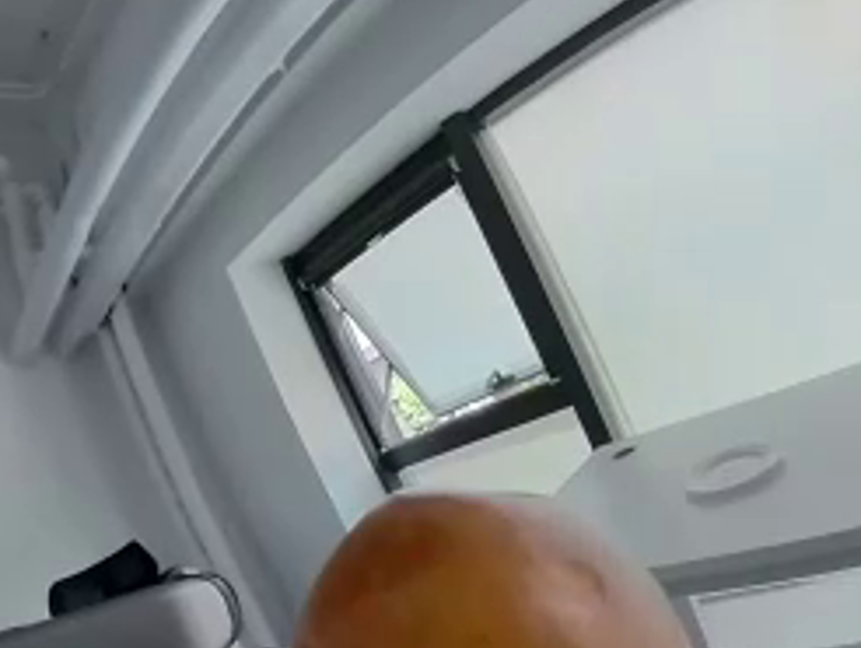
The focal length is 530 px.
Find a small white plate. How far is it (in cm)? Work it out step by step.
Location: (736, 471)
Endpoints: (688, 486), (781, 455)
Span in the image = √((781 - 688)² + (486 - 455)²) = 98 px
Actual span ≈ 14.2 cm
Depth = focal length × actual span / span in the image = 530 × 14.2 / 98 = 76.8 cm
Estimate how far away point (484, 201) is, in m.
1.53
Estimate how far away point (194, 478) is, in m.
2.04
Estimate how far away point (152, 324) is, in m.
2.21
